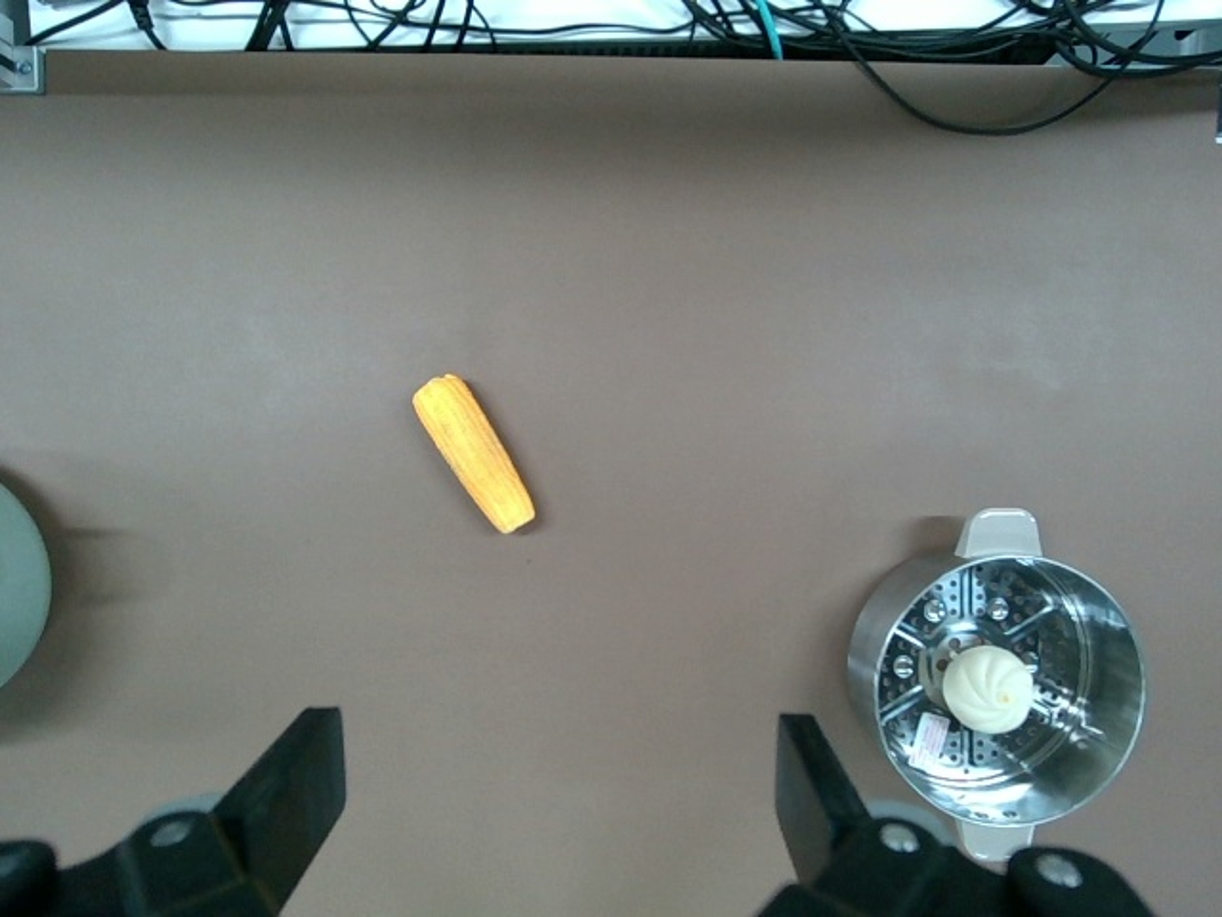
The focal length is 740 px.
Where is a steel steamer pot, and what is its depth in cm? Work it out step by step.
Position in the image: (1070, 717)
Endpoints: (901, 566), (1098, 792)
Size in pixels = sqrt((1098 - 901)**2 + (792 - 566)**2) = 300 px
Physical size ~ 25.1 cm
Depth = focal length * physical size / size in pixels = 740 * 25.1 / 300 = 61.9 cm
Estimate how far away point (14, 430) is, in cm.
69.8
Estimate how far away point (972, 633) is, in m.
0.702
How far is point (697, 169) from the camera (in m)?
0.693
